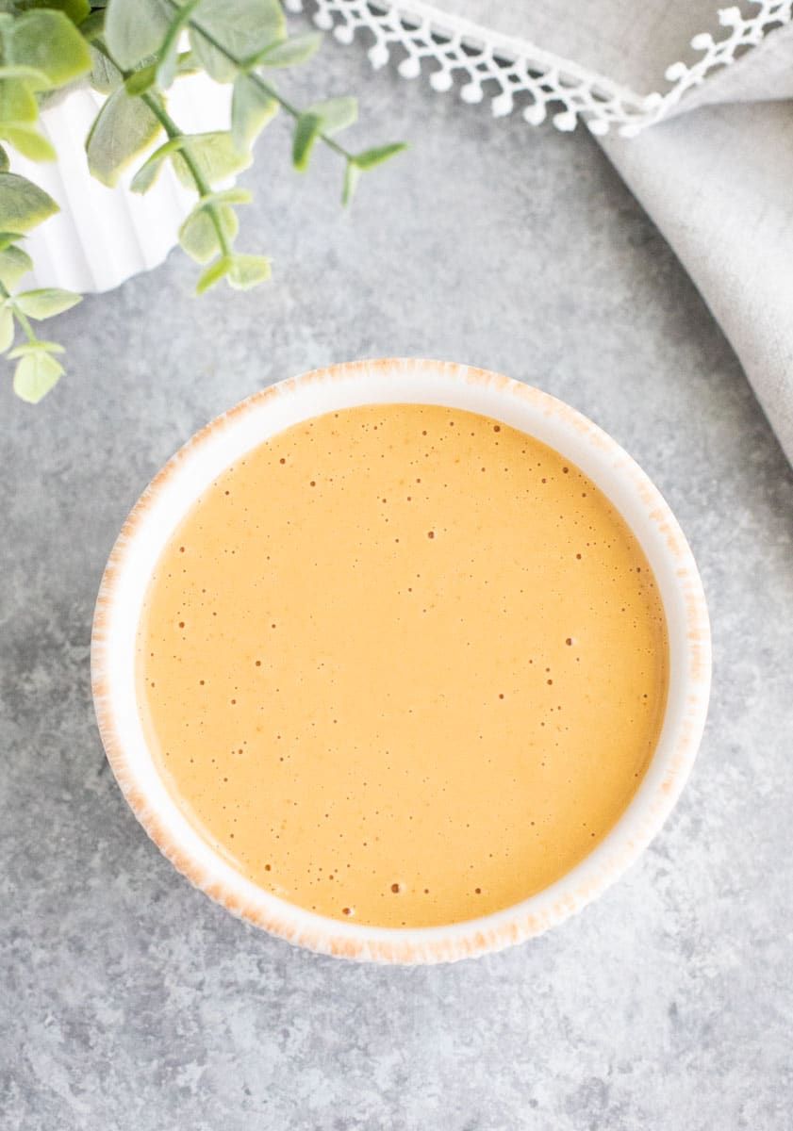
[request] Judging by the image, how wide do you think the plant stem at (186, 153) is? I need it in mm.
[reply] 43
[request] Does a 80 mm opening suffice to grasp the white bowl at (390, 391) across its width? True or false?
[reply] False
[request] Which is closer to where the photo was taken from, the eucalyptus leaf at (119, 136) or the creamy orange sauce?
[reply] eucalyptus leaf
[request] How wide must the gripper open to fit around the creamy orange sauce? I need it in mm.
[reply] 116
